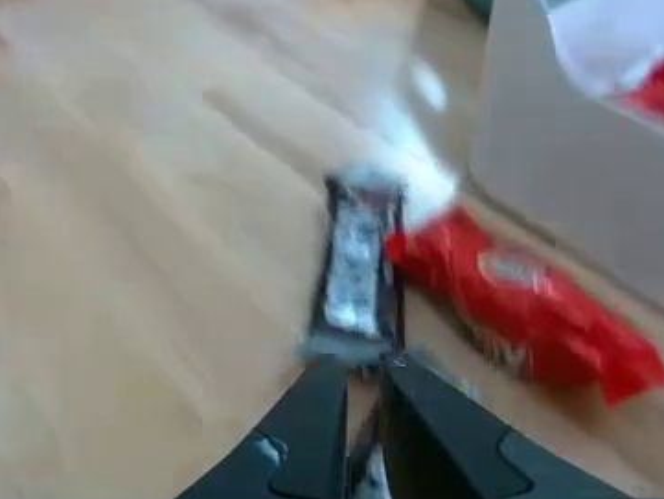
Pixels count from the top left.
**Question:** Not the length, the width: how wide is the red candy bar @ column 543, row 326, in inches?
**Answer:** approx. 1.2 in

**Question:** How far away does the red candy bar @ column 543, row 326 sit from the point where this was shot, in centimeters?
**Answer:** approx. 15.8 cm

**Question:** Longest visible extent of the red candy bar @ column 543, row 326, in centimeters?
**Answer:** approx. 7.2 cm

